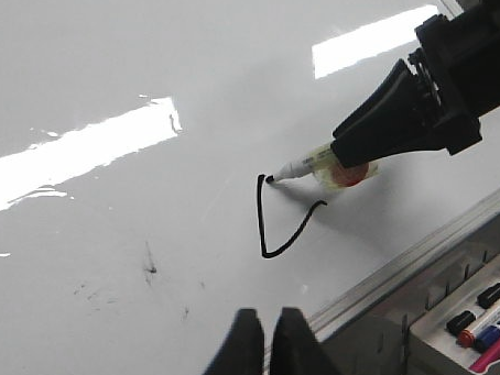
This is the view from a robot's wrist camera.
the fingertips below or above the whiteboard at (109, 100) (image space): below
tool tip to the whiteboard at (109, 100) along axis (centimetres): 29
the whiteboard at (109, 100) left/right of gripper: left
